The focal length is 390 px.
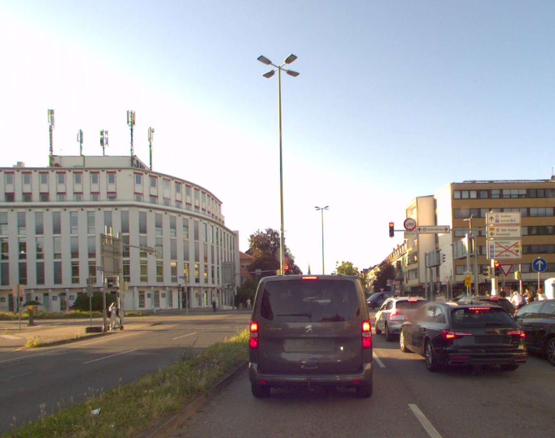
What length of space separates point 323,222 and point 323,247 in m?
3.50

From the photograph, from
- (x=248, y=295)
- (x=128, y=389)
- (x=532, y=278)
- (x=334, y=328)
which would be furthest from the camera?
(x=248, y=295)

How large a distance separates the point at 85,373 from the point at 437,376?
7475mm

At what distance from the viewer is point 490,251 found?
20992 mm

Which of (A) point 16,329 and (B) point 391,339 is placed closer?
(B) point 391,339

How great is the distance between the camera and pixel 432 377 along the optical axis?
6.68m

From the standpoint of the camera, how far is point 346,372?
5.15 metres

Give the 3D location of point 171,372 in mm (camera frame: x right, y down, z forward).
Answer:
(-1877, 2719, 6942)

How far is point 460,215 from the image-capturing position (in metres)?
63.4

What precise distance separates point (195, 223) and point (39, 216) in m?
21.7

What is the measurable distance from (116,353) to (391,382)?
9.22 m

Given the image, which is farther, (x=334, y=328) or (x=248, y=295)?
(x=248, y=295)

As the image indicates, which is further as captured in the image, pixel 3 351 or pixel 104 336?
pixel 104 336

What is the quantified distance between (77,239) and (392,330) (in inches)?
2294

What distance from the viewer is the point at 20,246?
68.0m

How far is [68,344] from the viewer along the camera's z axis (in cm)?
1685

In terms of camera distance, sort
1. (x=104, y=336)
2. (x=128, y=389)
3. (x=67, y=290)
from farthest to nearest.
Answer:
(x=67, y=290) → (x=104, y=336) → (x=128, y=389)

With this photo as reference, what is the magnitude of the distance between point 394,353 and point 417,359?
3.68 feet

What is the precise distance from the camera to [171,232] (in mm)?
65697

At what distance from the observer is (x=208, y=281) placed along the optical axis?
70.0 m

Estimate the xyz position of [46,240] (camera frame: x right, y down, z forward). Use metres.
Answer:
(-32.68, 3.57, 60.99)

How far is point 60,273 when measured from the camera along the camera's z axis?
5989 centimetres

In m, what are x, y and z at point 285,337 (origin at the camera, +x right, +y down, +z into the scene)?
(0.13, 1.67, 5.44)
